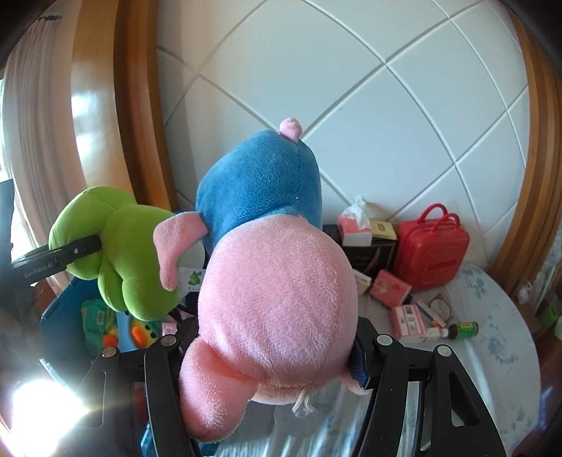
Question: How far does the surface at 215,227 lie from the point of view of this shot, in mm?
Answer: Maybe 117 millimeters.

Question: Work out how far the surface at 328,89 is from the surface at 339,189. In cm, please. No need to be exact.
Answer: About 34 centimeters, straight-line.

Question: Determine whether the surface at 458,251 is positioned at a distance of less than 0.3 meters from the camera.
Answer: nope

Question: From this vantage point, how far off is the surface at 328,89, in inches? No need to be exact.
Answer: About 21 inches.

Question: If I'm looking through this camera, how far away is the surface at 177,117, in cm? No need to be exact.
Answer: 61 centimeters.

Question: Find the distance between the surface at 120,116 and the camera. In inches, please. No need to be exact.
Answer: Maybe 19 inches.

